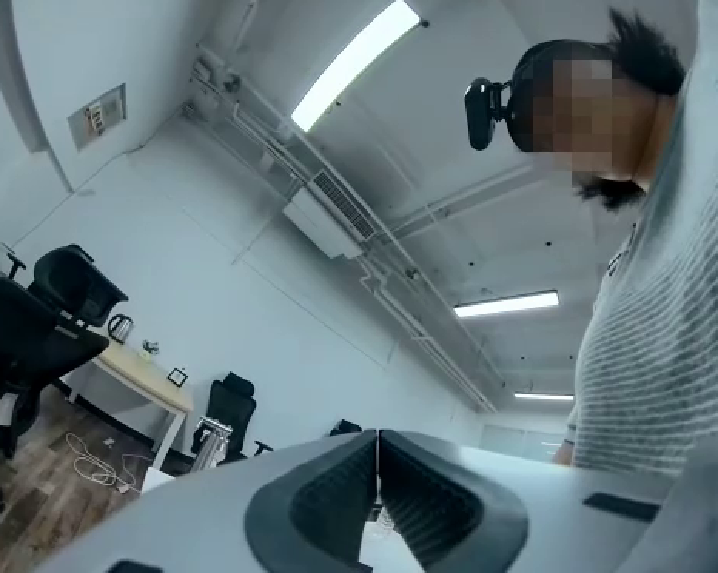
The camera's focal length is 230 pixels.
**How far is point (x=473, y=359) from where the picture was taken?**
180.2 in

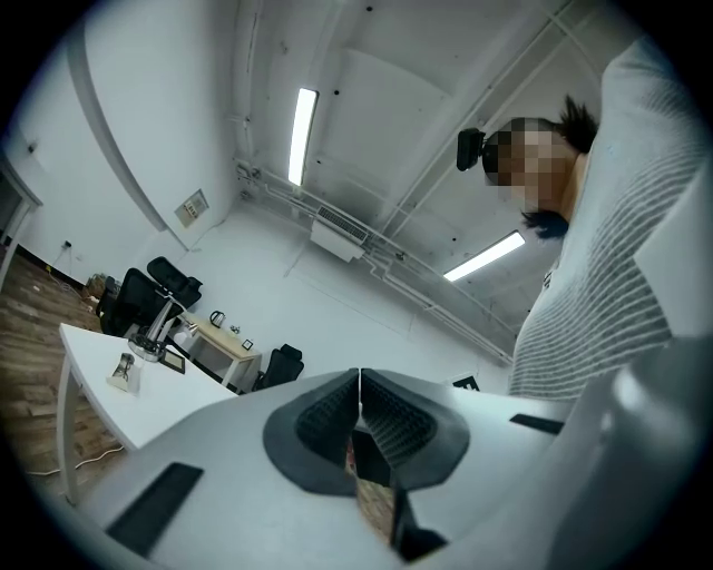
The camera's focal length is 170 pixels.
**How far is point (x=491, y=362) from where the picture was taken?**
147.7 in

